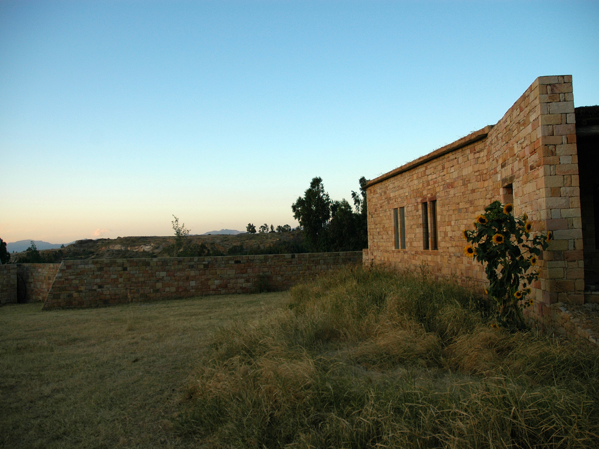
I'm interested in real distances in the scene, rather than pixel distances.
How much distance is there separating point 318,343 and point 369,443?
2.56 meters

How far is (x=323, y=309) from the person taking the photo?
7.29 metres

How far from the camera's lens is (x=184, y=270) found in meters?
14.4

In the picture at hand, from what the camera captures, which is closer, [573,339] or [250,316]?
[573,339]

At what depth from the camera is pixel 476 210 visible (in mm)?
8402

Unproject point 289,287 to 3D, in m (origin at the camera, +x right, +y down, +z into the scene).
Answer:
(-0.40, 2.64, 15.41)

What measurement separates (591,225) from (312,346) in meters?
8.15

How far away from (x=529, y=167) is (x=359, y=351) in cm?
394

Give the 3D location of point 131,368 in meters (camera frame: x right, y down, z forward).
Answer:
(-2.66, 2.29, 5.86)

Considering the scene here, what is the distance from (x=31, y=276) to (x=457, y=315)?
1802cm

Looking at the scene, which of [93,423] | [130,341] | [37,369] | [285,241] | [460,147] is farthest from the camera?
[285,241]

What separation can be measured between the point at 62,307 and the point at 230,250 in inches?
924

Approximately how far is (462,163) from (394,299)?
4.39 m

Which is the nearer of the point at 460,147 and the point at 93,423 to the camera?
the point at 93,423

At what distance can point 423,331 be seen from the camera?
5.28 meters

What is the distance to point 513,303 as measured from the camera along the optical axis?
540cm

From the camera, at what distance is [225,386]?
13.6ft

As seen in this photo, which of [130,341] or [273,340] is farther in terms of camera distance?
[130,341]

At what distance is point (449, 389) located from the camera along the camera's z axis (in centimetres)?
343

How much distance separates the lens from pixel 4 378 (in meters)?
5.53

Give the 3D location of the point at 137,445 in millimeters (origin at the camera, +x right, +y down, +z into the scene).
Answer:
(-1583, 2152, 3610)

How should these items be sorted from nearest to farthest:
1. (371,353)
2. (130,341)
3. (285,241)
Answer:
1. (371,353)
2. (130,341)
3. (285,241)

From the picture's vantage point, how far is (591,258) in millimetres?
8933
